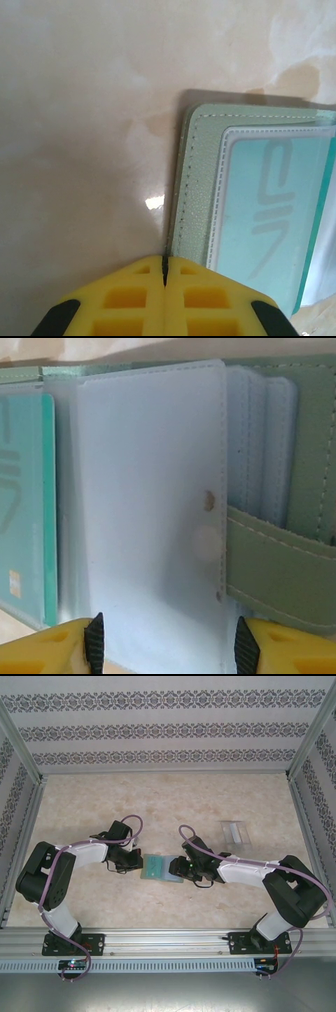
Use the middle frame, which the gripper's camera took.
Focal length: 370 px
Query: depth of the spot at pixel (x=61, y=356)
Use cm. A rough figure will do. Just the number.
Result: 13
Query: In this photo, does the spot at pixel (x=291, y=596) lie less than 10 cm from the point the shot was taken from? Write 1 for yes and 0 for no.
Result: 1
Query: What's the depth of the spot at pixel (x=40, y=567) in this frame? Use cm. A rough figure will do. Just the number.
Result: 14
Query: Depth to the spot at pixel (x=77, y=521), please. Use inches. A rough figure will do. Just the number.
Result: 5
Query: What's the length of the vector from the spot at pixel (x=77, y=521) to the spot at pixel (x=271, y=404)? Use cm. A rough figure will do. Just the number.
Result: 7
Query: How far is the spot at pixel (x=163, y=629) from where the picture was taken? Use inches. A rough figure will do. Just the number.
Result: 4
